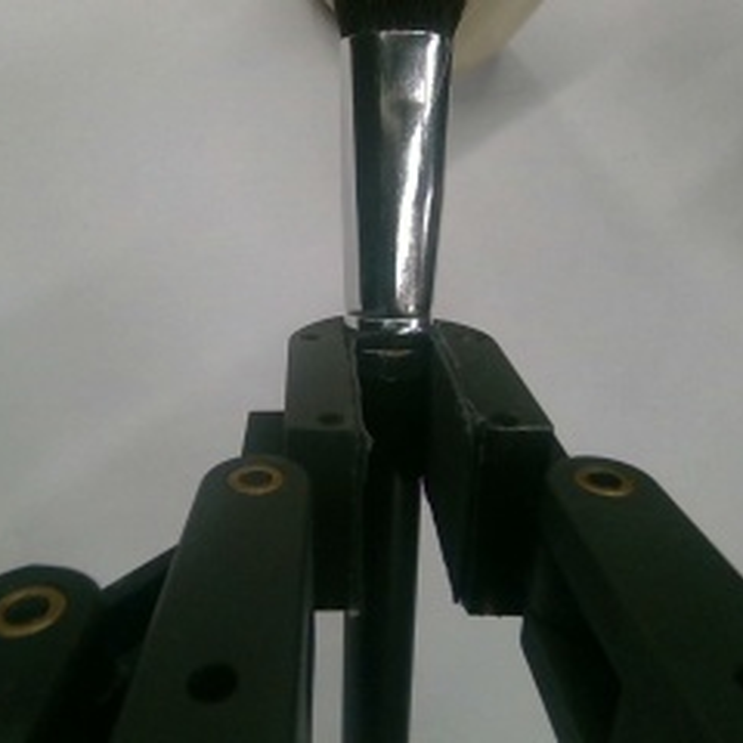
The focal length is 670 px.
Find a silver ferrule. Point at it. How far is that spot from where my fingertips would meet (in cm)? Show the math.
Where the fingertips would meet: pixel (379, 383), depth ≈ 11.2 cm
Silver ferrule: pixel (394, 60), depth ≈ 7.7 cm
Ahead = object depth − fingertip depth = 7.7 − 11.2 = -3.5 cm
Right of the fingertips ≈ -0.1 cm
Down from the fingertips ≈ -3.8 cm
Distance = √(ahead² + right² + down²) = √((-3.5)² + (-0.1)² + (-3.8)²) = 5.2 cm
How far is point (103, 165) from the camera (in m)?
0.211
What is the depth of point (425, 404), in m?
0.090
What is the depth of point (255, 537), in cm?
6.3
